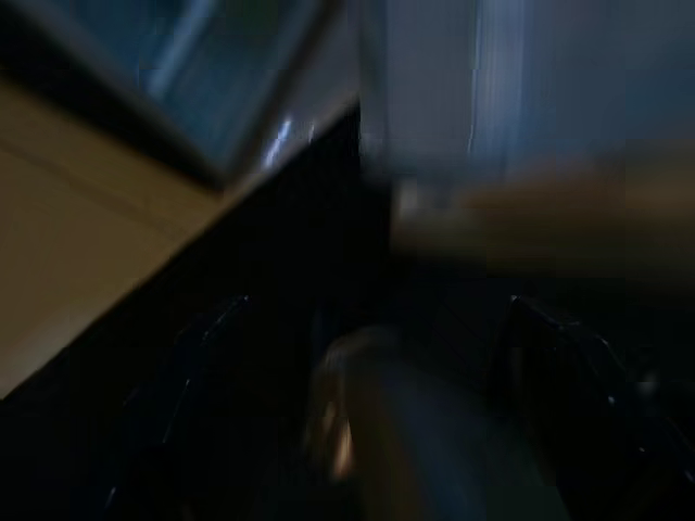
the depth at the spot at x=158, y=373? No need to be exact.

around 7cm

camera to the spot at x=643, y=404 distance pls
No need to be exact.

around 7cm

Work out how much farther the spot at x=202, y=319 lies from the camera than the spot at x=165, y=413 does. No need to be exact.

around 2cm

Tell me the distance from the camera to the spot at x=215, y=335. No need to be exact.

around 8cm

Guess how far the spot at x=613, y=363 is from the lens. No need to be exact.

around 7cm

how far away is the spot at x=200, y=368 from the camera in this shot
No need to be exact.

around 8cm

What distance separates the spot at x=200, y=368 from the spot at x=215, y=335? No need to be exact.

around 1cm

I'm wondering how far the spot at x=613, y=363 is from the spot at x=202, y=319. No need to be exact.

around 8cm

